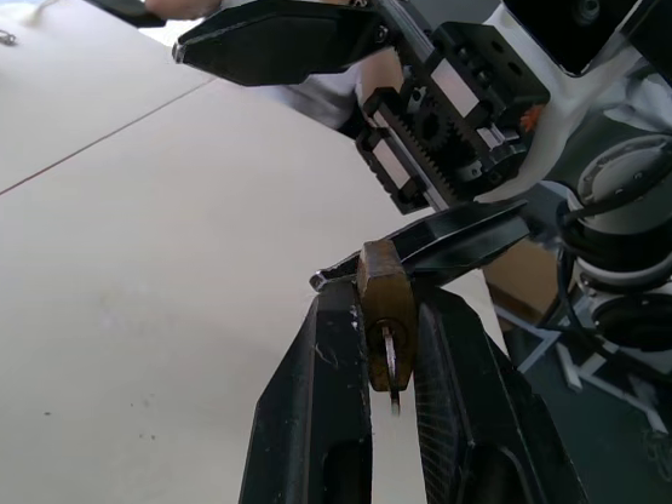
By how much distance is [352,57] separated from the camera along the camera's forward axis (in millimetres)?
163

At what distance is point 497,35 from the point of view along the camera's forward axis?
14.8 centimetres

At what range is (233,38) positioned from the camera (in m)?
0.136

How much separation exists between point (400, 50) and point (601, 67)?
60mm

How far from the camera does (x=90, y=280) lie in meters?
0.259

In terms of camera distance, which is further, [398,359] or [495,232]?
[495,232]

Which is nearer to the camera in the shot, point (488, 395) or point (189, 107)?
point (488, 395)

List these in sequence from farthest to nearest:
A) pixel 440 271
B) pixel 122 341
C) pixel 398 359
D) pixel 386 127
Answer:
pixel 122 341
pixel 386 127
pixel 440 271
pixel 398 359

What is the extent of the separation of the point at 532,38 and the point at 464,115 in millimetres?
31

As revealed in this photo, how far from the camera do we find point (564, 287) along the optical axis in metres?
0.319

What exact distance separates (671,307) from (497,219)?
201mm

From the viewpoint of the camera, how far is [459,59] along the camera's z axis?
14.3cm

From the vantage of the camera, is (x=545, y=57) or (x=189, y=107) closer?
(x=545, y=57)

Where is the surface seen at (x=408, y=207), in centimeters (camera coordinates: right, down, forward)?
(2.5, -1.5, 16.7)

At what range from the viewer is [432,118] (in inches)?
6.24

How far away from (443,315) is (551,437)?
0.025 m

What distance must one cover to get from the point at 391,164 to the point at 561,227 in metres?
0.146

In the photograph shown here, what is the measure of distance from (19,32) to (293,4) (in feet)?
1.417

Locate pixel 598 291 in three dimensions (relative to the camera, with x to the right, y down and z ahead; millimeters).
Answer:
(163, 25, 295)

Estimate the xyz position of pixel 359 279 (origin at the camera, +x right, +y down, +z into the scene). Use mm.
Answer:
(5, 6, 103)

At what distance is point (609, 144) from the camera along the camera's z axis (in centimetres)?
22.9

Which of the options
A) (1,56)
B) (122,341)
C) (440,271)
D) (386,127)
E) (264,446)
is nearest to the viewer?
(264,446)

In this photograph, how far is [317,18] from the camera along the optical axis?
0.481 feet
